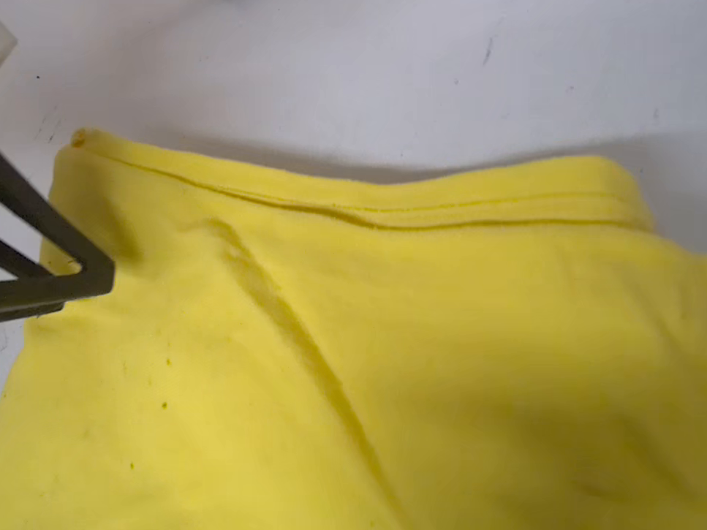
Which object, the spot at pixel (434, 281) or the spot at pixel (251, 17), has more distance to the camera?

spot at pixel (251, 17)

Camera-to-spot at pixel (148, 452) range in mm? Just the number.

210

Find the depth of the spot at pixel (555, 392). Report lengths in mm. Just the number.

170

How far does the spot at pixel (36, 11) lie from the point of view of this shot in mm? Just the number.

471

